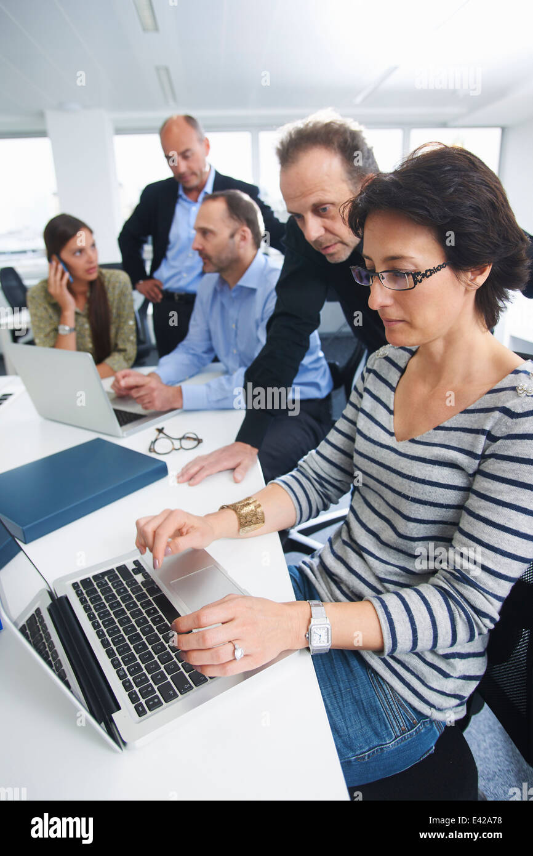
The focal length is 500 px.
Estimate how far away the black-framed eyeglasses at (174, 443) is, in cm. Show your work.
Edges: (155, 434), (202, 443)
Real span ≈ 13.1 cm
Apparent span = √((202 - 155)² + (443 - 434)²) = 48 px
Depth = focal length × real span / apparent span = 500 × 13.1 / 48 = 136.5 cm
